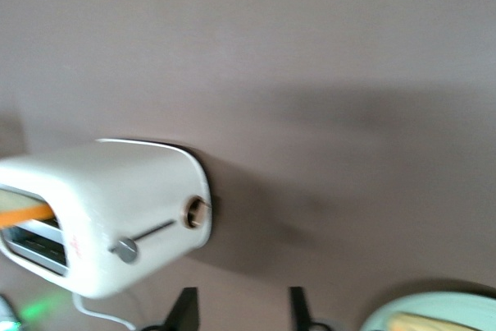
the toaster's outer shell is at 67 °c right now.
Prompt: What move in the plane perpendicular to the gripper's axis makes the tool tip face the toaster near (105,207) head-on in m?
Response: left: 0.132 m; up: 0.019 m

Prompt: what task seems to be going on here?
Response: making toast, by the look of it

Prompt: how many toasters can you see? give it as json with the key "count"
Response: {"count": 1}

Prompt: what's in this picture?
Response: a cream toaster with something tan and orange at its slots sits on a brownish surface, with part of a pale green plate in the lower right corner and dark gripper fingers at the bottom edge.

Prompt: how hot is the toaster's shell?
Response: 67 °c

